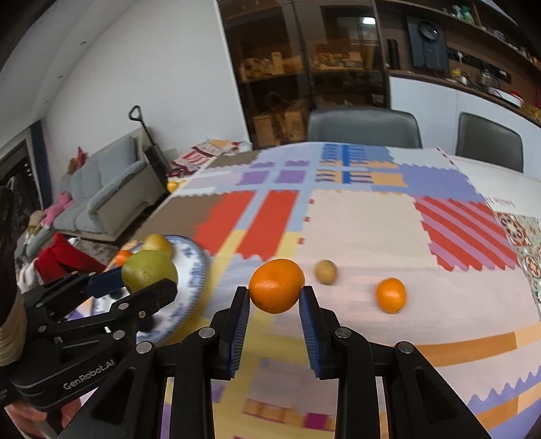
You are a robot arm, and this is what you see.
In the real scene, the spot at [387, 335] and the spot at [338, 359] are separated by 5.8 in, point to point.
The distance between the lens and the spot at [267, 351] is 7.0 in.
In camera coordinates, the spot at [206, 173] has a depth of 22.9 in.
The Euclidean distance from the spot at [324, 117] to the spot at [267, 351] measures 24.9 in.
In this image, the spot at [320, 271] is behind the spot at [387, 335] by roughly 2.4 in.
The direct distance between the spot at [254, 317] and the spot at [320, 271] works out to 3.4 in.
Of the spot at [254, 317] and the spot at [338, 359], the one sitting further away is the spot at [254, 317].
